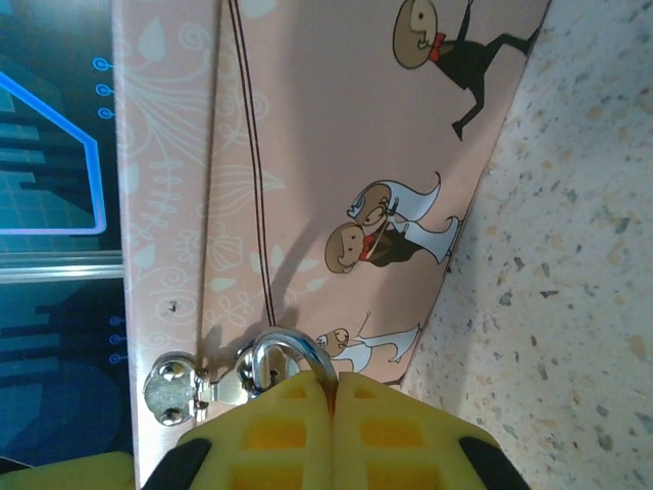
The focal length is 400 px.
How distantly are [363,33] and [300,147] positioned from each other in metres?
0.024

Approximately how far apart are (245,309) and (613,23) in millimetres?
95

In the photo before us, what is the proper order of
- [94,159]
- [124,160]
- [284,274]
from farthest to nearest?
[94,159] → [284,274] → [124,160]

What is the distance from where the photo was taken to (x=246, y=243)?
84 millimetres

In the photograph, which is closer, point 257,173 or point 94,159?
point 257,173

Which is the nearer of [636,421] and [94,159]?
[636,421]

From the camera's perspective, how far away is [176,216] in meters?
0.075

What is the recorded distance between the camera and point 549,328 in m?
0.089

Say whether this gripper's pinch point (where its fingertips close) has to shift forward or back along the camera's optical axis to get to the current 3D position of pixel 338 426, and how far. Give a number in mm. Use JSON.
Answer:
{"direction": "back", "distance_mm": 25}

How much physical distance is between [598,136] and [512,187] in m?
0.022

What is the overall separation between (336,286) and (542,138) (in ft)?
0.193

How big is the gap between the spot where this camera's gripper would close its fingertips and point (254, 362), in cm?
2.0

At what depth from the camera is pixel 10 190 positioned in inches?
24.50

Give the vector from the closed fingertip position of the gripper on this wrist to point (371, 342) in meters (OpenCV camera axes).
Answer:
(0.012, -0.007, 0.025)

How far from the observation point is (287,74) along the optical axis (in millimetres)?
71

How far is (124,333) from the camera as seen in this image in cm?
74.5

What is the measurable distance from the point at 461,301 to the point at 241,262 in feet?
0.210

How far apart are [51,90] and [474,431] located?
64.3 centimetres

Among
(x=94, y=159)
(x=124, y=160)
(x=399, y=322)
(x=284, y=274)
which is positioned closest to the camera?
(x=124, y=160)

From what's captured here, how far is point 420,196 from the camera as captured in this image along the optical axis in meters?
0.098

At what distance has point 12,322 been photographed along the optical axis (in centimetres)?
68.9

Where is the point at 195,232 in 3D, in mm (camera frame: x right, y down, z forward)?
(-26, -3, 78)

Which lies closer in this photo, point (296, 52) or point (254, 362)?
point (296, 52)

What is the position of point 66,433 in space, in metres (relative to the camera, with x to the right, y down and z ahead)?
(-0.413, 0.291, 0.624)

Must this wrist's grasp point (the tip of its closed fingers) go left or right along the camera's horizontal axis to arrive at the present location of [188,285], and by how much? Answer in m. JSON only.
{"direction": "left", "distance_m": 0.031}

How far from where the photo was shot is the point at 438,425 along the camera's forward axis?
0.222 ft

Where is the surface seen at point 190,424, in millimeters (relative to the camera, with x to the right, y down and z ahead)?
(-35, 45, 101)
